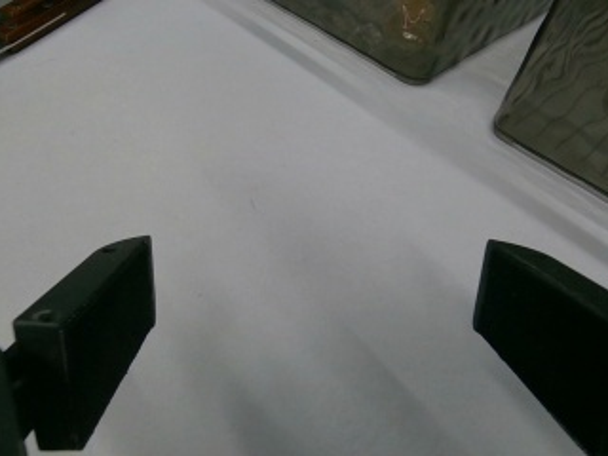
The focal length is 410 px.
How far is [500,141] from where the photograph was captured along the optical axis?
0.192m

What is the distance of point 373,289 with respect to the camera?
0.143 meters

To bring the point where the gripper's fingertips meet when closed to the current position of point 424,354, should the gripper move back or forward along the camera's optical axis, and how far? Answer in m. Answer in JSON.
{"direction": "forward", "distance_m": 0.019}

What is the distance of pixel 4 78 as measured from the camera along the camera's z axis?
0.665 feet

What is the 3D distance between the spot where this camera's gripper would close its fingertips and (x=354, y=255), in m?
0.043

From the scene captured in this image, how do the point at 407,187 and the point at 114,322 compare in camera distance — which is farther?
the point at 407,187

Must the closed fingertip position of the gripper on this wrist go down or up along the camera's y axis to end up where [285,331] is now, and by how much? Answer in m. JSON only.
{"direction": "down", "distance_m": 0.025}

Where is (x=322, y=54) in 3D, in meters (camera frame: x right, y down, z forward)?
(0.010, -0.095, 0.227)

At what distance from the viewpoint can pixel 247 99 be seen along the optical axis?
20.1 cm

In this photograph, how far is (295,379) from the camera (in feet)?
0.405

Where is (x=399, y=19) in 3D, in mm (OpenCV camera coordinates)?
(45, -98, 198)

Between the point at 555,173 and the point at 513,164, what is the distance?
0.055ft

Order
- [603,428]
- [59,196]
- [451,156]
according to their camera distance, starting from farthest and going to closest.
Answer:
[451,156], [59,196], [603,428]

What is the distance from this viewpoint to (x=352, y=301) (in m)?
0.140

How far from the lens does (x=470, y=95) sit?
8.30 inches

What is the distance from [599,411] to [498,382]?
0.060m

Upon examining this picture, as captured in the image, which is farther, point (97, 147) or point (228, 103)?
point (228, 103)

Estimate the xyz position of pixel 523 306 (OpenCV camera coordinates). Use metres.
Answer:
(0.044, 0.016, 0.087)

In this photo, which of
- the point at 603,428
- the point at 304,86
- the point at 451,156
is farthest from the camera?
the point at 304,86

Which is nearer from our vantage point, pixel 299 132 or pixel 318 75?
pixel 299 132

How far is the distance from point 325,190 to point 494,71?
0.127m

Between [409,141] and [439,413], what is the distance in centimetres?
11.5

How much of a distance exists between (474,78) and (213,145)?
0.139 m

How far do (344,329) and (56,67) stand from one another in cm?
20.3

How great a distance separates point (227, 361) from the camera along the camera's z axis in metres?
0.125

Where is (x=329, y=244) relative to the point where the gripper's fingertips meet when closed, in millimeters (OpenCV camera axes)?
(9, -3, 41)

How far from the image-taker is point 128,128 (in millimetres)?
185
